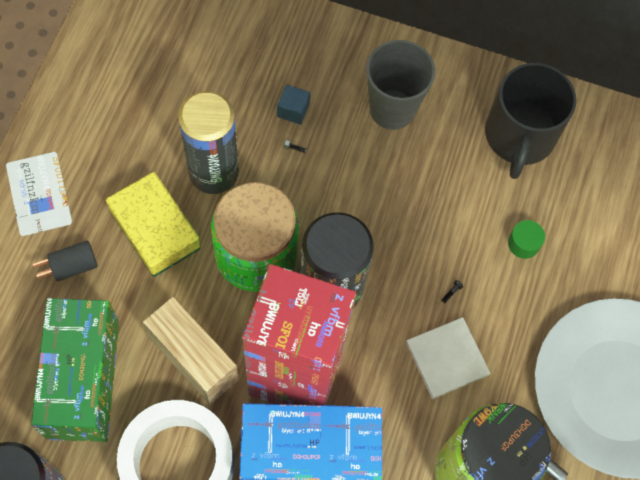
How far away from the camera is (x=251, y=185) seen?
101.1 centimetres

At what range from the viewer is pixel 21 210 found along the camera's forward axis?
1097 millimetres

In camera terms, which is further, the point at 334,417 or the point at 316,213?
the point at 316,213

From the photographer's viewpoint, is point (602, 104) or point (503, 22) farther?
point (503, 22)

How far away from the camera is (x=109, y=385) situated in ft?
3.323

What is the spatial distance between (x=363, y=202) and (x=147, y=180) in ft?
0.744

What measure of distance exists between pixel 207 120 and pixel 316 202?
0.174 metres

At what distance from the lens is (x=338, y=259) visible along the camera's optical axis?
0.962 metres

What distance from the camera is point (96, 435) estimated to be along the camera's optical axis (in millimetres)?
985

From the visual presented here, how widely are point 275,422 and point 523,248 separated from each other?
1.055ft

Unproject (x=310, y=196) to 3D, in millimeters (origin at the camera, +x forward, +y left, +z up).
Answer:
(1117, 10, 46)

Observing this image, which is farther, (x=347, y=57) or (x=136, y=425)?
(x=347, y=57)

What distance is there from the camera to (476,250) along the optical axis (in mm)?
1102

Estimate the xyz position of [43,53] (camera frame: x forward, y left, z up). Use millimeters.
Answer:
(2026, 532, 359)

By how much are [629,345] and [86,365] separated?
1.762ft

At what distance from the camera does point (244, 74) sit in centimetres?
116.7

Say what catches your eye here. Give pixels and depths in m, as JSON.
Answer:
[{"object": "cube", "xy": [293, 104], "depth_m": 1.124}, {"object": "cup", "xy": [400, 80], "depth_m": 1.145}]

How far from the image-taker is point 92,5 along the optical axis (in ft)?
3.907
